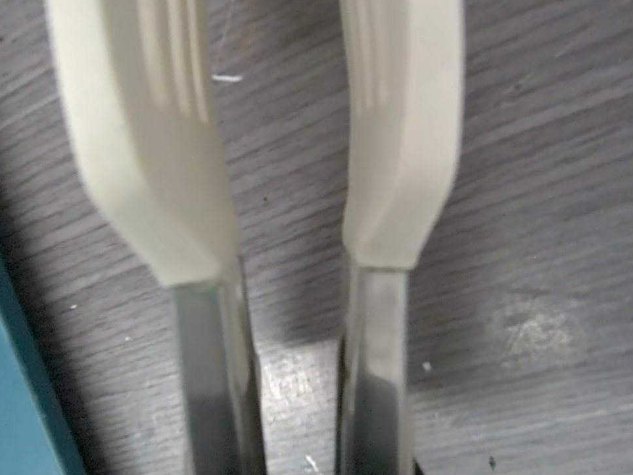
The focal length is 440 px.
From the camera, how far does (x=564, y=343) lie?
0.337ft

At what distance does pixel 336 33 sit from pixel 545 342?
0.261ft

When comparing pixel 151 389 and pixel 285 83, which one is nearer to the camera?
pixel 285 83

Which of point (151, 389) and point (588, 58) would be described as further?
point (151, 389)

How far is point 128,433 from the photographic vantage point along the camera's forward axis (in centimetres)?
13.2

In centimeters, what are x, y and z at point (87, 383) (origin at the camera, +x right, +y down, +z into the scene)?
(-6.6, 3.9, 12.9)

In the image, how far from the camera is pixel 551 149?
0.299 ft

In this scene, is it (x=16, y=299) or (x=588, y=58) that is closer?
(x=588, y=58)

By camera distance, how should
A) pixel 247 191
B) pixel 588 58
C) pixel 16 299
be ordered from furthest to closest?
1. pixel 16 299
2. pixel 247 191
3. pixel 588 58

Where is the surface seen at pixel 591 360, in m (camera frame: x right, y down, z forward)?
(0.062, 0.025, 0.103)

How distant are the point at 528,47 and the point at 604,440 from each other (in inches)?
3.37

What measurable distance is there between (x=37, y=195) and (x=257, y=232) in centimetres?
6.0

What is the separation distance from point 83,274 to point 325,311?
0.066 m

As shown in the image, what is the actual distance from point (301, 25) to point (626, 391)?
105 millimetres

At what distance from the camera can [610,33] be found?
83 mm

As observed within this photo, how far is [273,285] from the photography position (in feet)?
0.366

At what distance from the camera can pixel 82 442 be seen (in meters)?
0.136

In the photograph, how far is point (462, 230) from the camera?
0.326ft

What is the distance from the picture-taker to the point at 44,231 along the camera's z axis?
0.117 metres

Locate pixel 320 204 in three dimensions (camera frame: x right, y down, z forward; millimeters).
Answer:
(1, -7, 103)

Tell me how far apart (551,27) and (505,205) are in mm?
34

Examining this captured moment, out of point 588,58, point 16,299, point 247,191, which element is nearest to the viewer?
point 588,58

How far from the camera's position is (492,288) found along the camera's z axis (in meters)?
0.102
